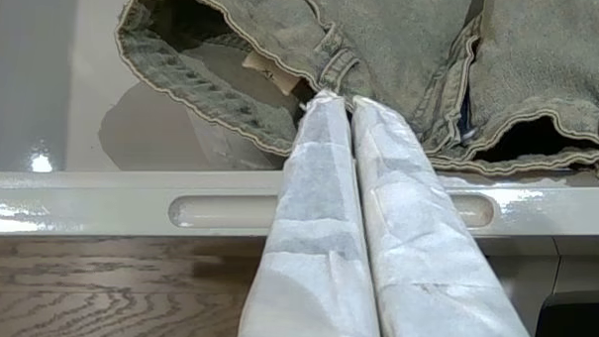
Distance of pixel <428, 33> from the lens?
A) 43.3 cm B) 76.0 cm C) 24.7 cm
A
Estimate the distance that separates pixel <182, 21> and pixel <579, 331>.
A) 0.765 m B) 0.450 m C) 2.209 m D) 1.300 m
B
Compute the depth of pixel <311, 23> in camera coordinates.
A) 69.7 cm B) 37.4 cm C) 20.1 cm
B
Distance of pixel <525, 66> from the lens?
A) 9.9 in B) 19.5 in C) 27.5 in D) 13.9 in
D
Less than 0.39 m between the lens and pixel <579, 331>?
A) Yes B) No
B
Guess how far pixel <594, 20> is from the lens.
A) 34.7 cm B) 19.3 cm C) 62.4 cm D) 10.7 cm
A
